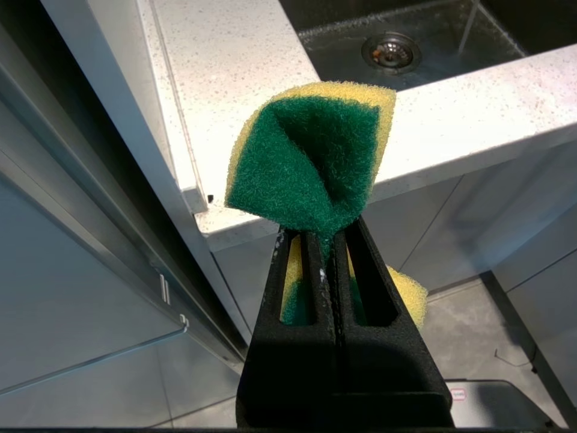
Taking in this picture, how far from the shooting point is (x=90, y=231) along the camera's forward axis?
0.841 feet

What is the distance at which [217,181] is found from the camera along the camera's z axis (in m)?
0.361

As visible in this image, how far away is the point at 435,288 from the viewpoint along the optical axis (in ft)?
3.436

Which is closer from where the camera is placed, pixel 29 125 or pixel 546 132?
pixel 29 125

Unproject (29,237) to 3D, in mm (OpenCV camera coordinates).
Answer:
(-155, 12, 229)

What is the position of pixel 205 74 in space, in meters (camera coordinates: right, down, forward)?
(-0.092, -0.155, 0.427)

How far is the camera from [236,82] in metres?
0.424

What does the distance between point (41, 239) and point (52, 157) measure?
5.3cm

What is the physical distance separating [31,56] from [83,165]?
0.208 ft

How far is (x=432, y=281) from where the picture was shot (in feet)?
3.128

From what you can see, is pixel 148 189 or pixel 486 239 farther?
pixel 486 239

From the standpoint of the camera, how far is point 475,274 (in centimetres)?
106.3

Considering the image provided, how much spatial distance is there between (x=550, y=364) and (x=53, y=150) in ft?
4.012

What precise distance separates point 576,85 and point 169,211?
453mm

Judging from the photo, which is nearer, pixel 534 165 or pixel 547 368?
pixel 534 165

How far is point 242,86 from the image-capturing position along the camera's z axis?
1.381 feet

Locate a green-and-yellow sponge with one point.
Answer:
[315,156]

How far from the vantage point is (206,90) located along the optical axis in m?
0.416
